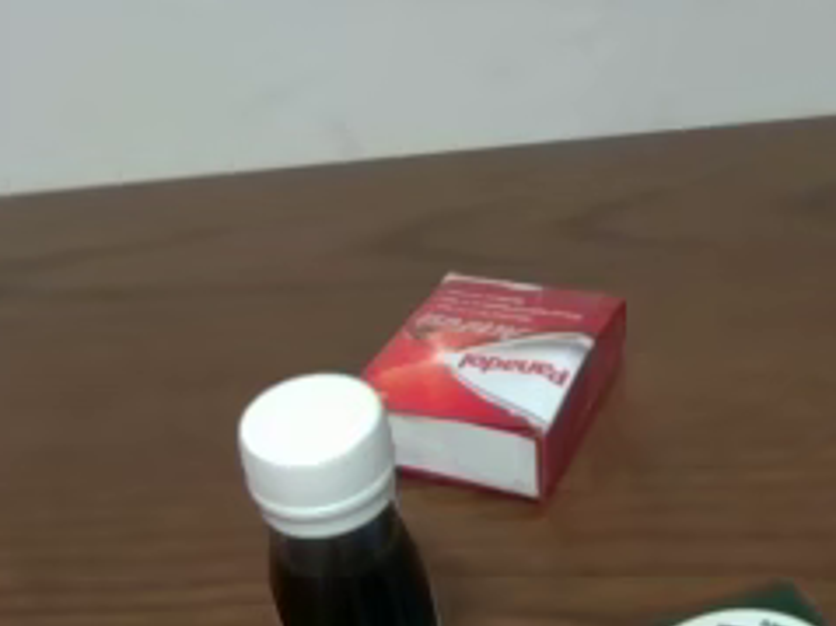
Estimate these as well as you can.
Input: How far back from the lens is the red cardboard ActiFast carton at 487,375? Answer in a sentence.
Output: Seen from the camera, the red cardboard ActiFast carton at 487,375 lies at a depth of 37.2 centimetres.
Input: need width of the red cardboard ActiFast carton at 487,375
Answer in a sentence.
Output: A grasp on the red cardboard ActiFast carton at 487,375 requires a jaw opening of about 7.6 centimetres.
